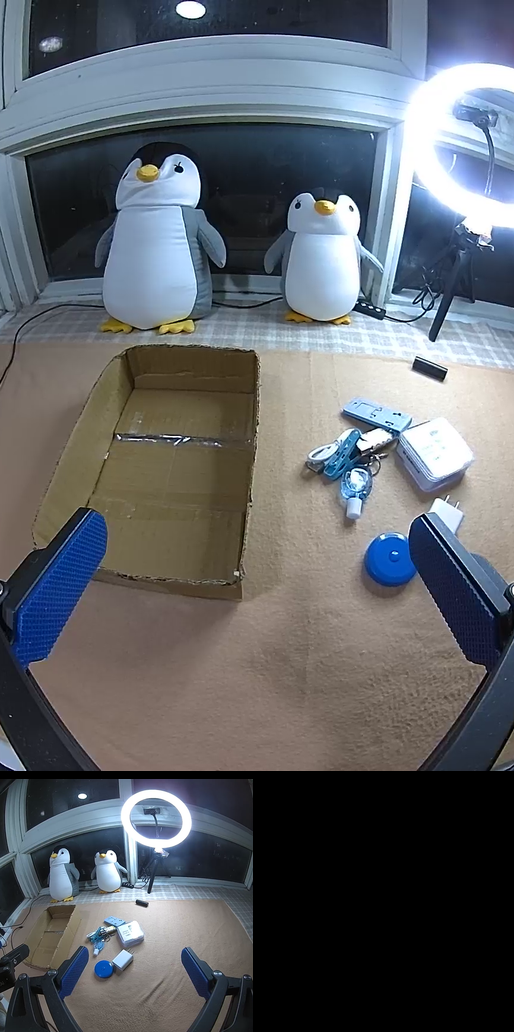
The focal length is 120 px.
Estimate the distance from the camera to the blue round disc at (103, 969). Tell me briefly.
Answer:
The blue round disc at (103, 969) sits about 27.4 cm away.
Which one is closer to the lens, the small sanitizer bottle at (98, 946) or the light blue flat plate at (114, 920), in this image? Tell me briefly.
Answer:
The small sanitizer bottle, by the look of it.
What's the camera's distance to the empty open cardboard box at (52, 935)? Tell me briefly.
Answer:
Its depth is about 39.2 cm.
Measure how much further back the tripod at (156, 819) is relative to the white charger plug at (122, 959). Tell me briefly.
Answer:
Approximately 9.5 cm.
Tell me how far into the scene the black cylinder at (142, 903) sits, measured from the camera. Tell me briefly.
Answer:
Roughly 48.6 cm.
